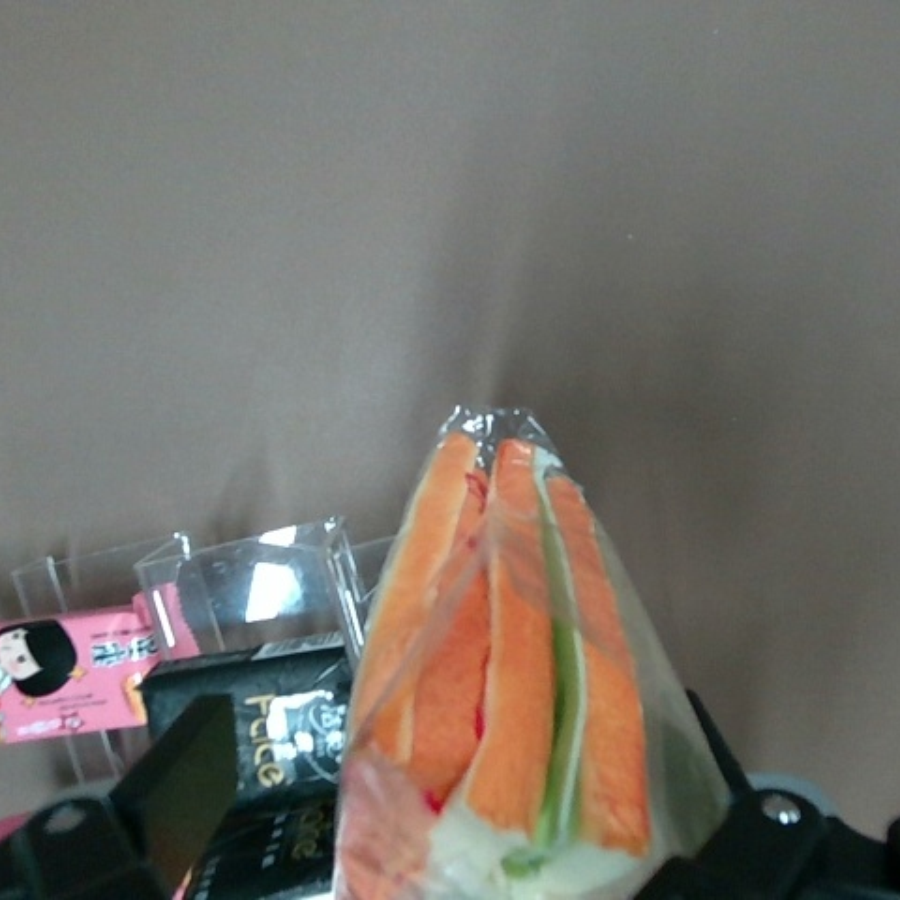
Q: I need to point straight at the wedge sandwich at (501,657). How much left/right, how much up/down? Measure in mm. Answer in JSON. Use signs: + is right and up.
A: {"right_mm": 10, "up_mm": 20}
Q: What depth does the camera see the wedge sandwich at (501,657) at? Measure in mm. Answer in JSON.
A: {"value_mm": 129}
